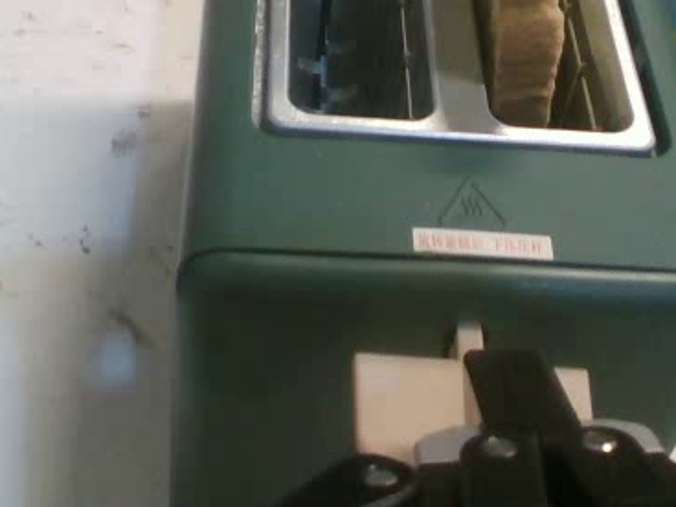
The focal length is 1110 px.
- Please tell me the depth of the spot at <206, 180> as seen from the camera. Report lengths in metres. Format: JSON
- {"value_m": 0.240}
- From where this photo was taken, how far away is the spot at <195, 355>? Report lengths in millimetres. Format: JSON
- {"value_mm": 246}
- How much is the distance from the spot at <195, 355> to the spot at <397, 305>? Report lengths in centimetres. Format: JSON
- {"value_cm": 4.8}
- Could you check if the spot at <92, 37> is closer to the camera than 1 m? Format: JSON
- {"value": true}
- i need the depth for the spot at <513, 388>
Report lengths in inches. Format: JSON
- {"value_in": 6.5}
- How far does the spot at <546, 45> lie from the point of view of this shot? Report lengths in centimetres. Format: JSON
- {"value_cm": 26.0}
